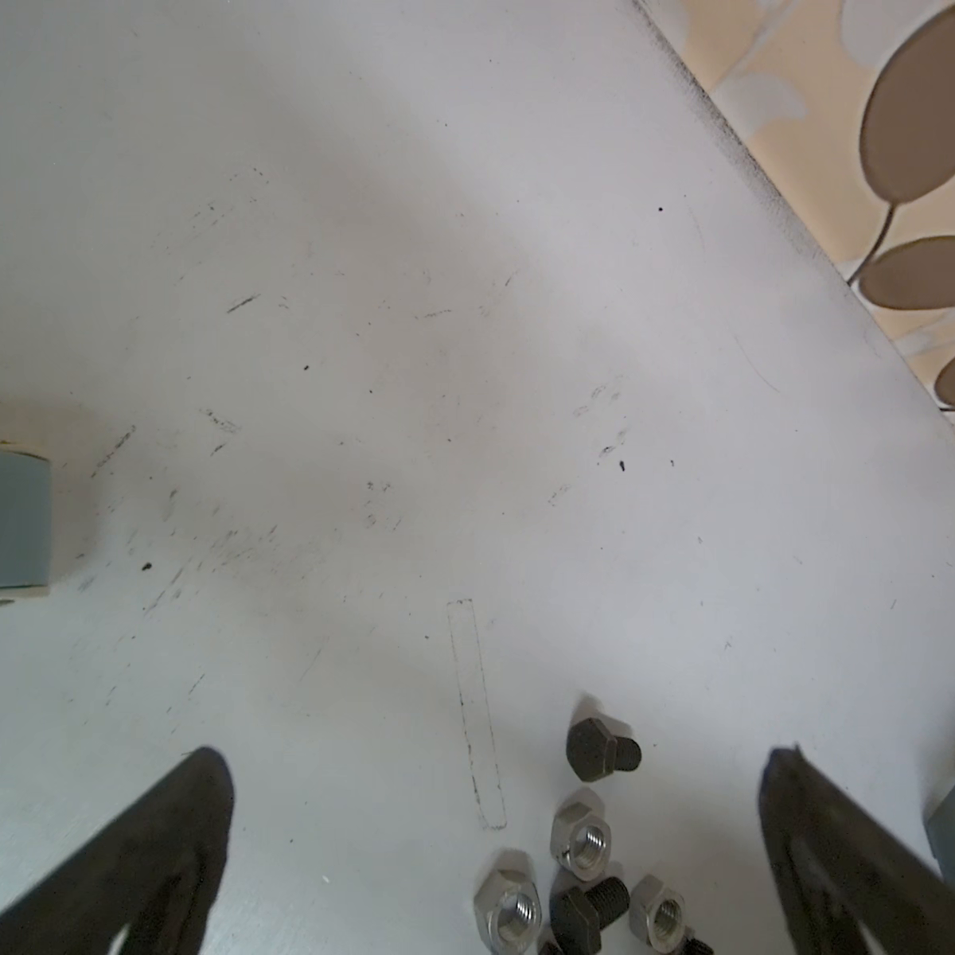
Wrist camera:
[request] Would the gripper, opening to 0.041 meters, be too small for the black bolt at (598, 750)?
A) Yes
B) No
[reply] B
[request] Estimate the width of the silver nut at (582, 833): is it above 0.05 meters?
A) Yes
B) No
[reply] B
